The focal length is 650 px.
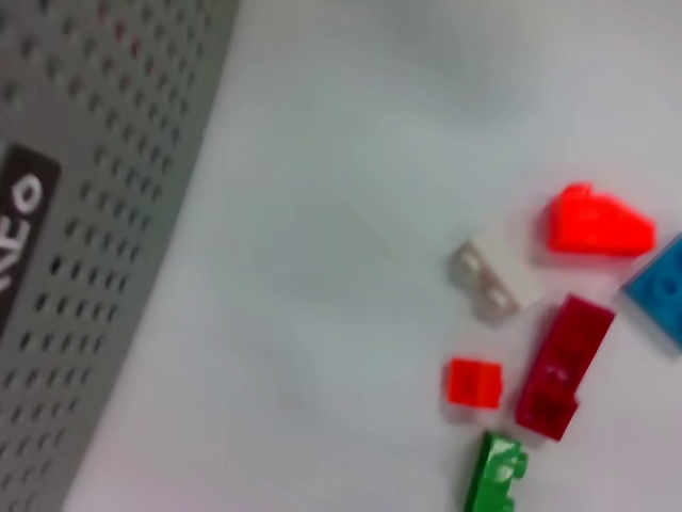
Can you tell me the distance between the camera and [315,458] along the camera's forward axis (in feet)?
0.758

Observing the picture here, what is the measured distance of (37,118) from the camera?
0.458ft

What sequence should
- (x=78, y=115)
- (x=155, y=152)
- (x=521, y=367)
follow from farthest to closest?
(x=521, y=367), (x=155, y=152), (x=78, y=115)

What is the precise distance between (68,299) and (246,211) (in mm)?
86

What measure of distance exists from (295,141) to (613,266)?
0.409ft

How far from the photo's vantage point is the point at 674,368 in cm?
22.7

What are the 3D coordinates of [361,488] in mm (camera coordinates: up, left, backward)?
(-80, -10, -228)

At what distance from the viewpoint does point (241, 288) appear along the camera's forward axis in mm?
242

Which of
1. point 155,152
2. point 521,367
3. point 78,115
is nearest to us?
point 78,115

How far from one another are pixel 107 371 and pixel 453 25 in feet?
0.586

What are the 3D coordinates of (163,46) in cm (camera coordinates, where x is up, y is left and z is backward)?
(6.2, 5.0, -19.0)

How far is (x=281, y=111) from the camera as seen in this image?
0.251m

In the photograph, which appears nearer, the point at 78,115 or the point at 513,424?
the point at 78,115

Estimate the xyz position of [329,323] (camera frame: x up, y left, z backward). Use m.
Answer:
(-0.023, 0.002, -0.238)

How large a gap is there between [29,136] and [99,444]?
0.138 meters

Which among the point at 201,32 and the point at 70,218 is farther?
the point at 201,32

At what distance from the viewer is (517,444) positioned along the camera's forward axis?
215 millimetres

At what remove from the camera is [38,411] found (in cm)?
17.9

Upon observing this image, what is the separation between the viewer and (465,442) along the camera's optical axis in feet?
0.749

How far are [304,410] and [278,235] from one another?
6.5cm

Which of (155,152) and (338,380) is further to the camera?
(338,380)

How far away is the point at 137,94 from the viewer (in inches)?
7.13
